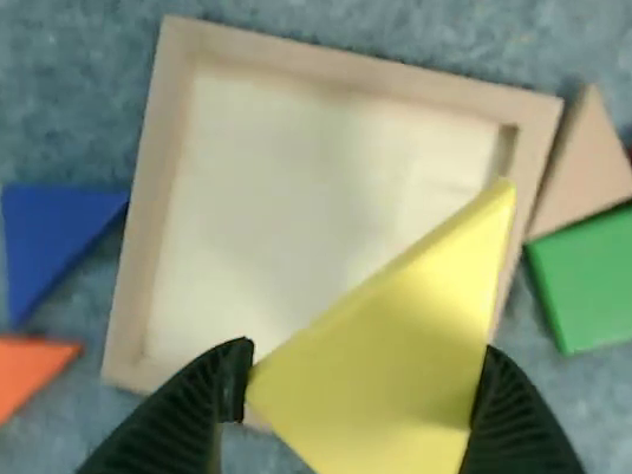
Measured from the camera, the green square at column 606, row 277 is 15.2cm away.
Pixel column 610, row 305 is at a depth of 15.3cm.
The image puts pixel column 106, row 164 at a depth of 18.4cm.
